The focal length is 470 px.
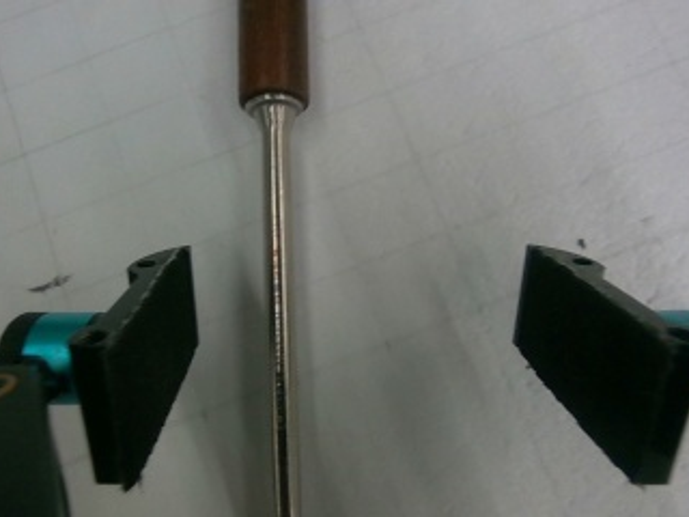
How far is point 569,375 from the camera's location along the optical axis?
0.264 ft

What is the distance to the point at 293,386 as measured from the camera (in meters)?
0.11

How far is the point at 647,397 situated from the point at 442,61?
0.304 feet

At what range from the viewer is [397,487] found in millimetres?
109

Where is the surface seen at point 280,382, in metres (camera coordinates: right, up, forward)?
(-0.015, -0.028, 0.107)

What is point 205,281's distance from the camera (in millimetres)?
115

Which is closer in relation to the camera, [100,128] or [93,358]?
[93,358]

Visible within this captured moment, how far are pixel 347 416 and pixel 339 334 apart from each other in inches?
0.76

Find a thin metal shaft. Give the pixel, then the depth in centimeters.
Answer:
(280,324), 10.9 centimeters

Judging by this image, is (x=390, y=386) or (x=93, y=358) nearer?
(x=93, y=358)

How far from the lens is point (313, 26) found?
0.408 feet

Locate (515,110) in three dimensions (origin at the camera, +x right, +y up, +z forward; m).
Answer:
(0.043, 0.038, 0.123)

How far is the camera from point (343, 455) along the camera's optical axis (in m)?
0.11

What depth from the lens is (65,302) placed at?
114mm

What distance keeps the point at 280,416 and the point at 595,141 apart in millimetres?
103

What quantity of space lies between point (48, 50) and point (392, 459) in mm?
140

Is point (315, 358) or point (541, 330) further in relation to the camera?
point (315, 358)

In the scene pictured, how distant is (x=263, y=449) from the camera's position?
110 mm
